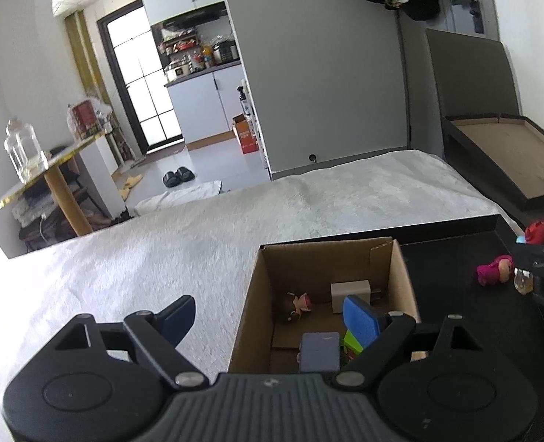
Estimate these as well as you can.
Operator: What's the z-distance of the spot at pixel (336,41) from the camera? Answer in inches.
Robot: 45.2
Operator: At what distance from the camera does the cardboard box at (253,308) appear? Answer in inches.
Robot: 9.6
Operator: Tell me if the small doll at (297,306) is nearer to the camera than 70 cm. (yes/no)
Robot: yes
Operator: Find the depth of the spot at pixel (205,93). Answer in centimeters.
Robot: 221.9
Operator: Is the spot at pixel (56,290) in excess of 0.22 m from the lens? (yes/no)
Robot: yes
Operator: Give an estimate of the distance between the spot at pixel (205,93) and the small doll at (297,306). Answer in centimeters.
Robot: 237.3
